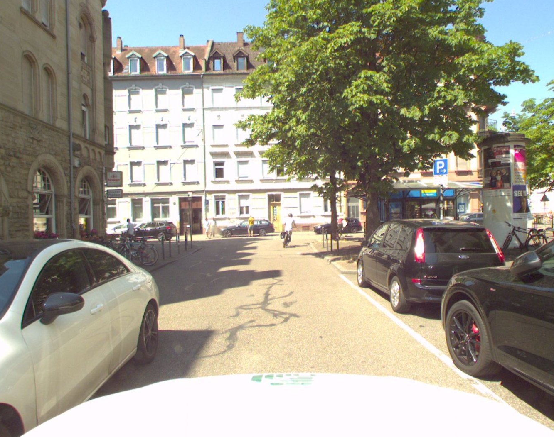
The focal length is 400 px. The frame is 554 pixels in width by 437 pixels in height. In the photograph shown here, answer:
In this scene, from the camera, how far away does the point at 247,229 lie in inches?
1372

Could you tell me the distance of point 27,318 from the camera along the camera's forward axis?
2384mm

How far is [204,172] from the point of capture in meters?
39.6

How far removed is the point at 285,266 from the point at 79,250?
10.3 m

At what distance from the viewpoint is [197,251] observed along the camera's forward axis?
2139 centimetres

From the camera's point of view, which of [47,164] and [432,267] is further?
[47,164]

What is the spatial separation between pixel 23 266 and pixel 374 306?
5837 millimetres

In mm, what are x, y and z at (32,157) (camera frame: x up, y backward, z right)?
(2181, -14584, -8847)

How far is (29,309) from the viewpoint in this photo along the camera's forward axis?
2.51m

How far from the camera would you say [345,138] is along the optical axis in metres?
14.6

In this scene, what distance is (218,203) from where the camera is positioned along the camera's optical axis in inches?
1729

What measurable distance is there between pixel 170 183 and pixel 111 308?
3747 cm

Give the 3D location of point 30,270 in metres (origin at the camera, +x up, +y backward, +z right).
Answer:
(-0.35, -2.72, -1.67)

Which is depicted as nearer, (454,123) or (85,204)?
(454,123)

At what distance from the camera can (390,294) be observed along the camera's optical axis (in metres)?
6.98

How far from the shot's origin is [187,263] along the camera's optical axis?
1548cm

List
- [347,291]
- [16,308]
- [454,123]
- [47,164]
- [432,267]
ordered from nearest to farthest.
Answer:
[16,308]
[432,267]
[347,291]
[454,123]
[47,164]

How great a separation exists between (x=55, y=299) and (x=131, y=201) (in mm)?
39328

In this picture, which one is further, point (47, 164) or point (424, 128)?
point (47, 164)

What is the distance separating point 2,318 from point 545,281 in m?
3.70

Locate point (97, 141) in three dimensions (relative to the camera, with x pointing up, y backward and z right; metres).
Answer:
(3.74, -19.95, -8.92)

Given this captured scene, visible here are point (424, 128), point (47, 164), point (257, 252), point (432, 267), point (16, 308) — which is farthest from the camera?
point (257, 252)

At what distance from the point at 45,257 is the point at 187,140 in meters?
38.4
